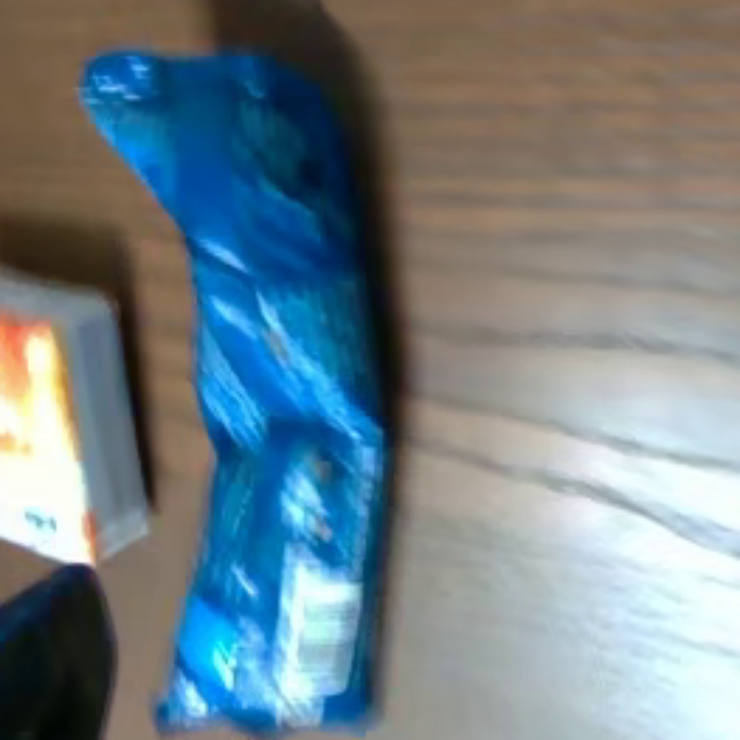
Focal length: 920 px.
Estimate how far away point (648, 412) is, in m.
0.204
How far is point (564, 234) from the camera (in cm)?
20.0
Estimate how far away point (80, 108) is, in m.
0.246
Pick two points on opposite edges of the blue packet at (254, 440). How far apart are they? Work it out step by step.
Actual size ≈ 16.7 cm
Edges: (208, 58), (289, 726)
Size in pixels = √((289 − 208)² + (726 − 58)²) = 673 px
